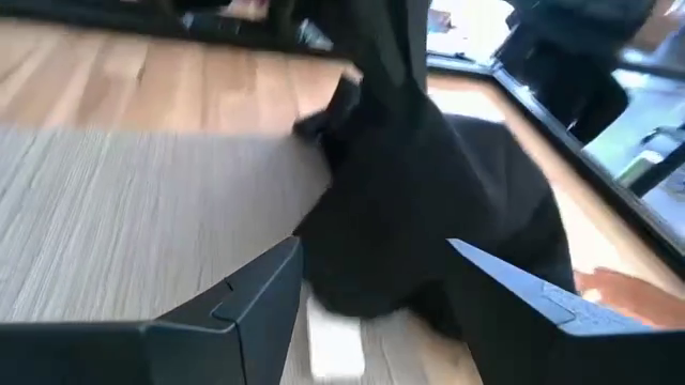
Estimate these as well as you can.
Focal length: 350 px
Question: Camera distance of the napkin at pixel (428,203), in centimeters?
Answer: 19.0 cm.

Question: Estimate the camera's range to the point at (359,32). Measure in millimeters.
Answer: 162 mm.

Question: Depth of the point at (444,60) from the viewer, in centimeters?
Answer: 63.1 cm.

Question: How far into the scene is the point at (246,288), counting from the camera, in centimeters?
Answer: 7.0 cm.

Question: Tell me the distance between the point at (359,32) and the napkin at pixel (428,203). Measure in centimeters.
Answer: 9.4 cm.

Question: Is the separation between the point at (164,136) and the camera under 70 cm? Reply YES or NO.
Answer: YES.

